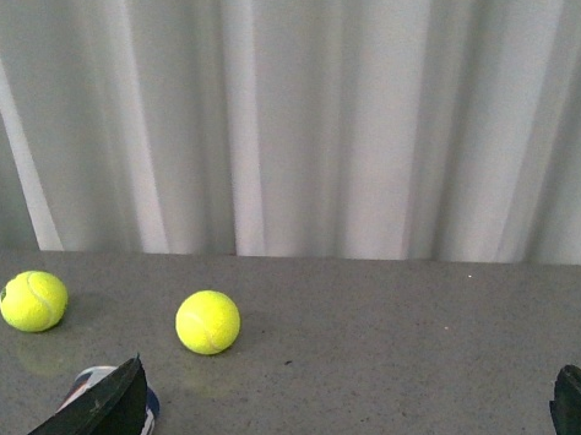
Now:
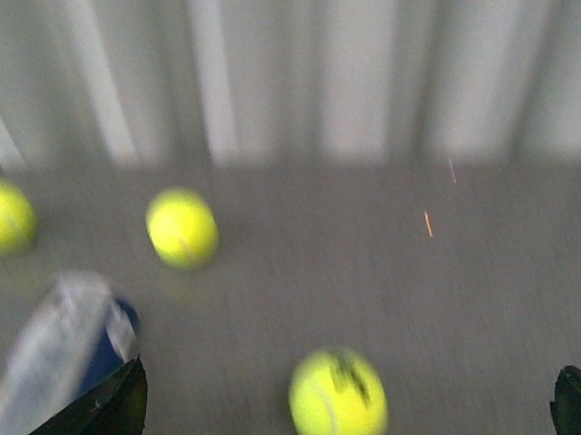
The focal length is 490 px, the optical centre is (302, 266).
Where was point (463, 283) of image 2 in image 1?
[483, 390]
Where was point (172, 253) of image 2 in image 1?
[195, 344]
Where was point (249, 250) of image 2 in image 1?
[270, 346]
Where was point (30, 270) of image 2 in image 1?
[57, 353]
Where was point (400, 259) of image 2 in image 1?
[419, 362]
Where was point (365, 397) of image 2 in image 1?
out of view
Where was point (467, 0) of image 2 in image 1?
[483, 124]
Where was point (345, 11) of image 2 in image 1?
[370, 129]
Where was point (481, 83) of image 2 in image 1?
[496, 197]
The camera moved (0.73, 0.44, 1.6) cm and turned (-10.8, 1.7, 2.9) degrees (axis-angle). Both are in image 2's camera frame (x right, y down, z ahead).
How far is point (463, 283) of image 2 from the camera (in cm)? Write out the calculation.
Match in image 1: (483, 390)
Lens distortion: small
With the camera's turn undone = (483, 390) rotated by (10.8, -1.7, -2.9) degrees = (465, 286)
Parallax in y = 286 - 283 = 3 px, too small to triangulate
Depth by eye ≈ 48.3 cm
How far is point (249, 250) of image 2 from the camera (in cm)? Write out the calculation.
Match in image 1: (270, 346)
Lens distortion: small
With the camera's turn undone = (270, 346) rotated by (10.8, -1.7, -2.9) degrees = (258, 255)
Parallax in x = 258 - 249 = 9 px, too small to triangulate
Depth by eye ≈ 51.8 cm
